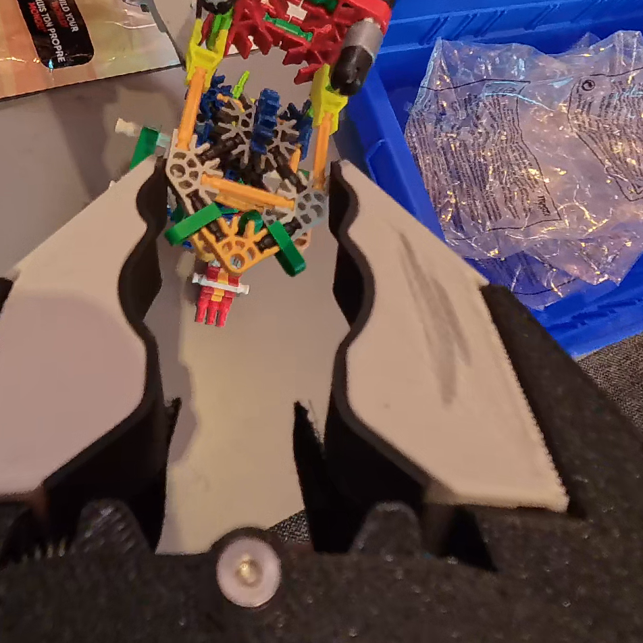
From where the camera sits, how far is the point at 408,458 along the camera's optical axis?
72 millimetres

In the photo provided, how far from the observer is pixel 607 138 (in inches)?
14.82

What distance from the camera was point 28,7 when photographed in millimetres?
281

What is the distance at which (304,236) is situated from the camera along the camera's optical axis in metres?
0.156

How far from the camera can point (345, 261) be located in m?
0.105

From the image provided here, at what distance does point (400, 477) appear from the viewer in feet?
0.240

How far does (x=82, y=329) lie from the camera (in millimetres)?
80

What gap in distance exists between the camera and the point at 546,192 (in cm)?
36.0

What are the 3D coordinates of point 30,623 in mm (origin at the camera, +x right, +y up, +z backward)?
(-26, -25, -50)

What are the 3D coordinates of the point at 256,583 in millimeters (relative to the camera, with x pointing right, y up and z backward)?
(-7, -24, -57)

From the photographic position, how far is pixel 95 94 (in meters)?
0.306
